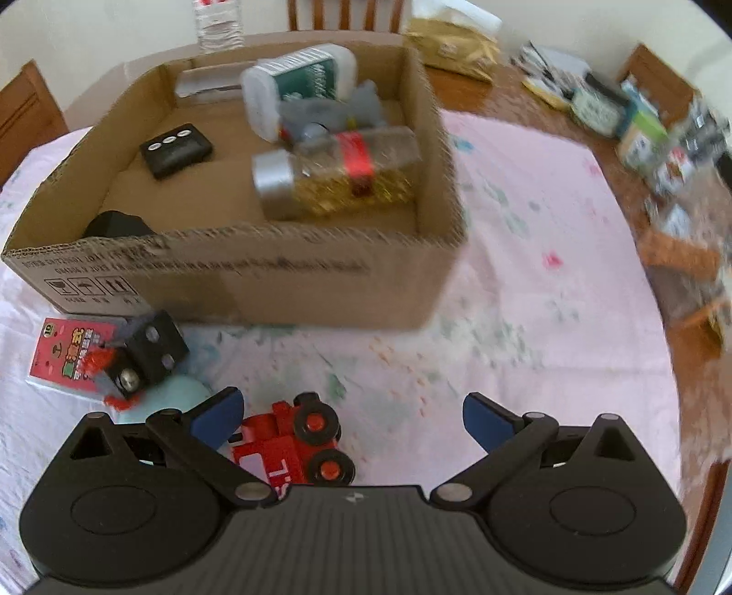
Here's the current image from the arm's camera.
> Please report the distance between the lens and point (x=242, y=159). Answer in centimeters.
22.7
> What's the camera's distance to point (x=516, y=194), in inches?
9.6
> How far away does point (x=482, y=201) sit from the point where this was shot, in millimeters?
236
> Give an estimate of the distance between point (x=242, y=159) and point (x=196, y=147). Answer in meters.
0.041
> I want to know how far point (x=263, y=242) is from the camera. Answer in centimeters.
11.6
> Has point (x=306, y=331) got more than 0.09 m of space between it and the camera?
yes
